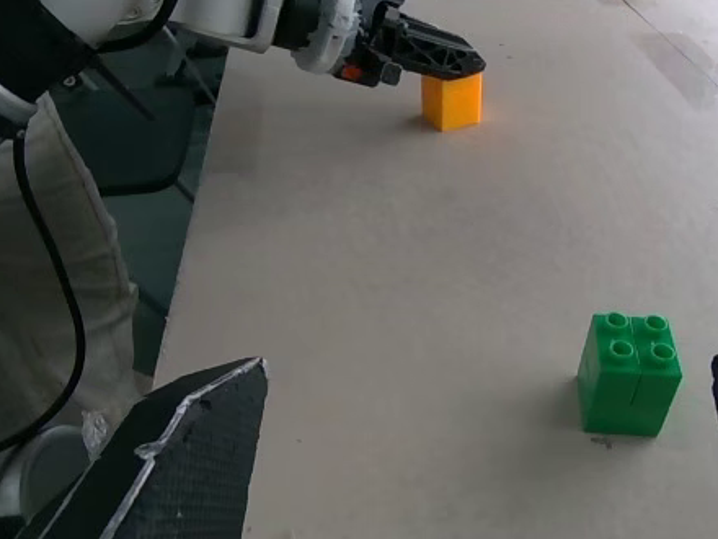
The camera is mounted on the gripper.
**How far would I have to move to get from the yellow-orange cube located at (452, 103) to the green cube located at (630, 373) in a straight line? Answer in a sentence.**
They're about 25.6 cm apart.

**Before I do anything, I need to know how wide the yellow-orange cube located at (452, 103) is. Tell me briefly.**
The yellow-orange cube located at (452, 103): about 3.8 cm.

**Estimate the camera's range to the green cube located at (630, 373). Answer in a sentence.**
It's roughly 22.8 cm from the lens.

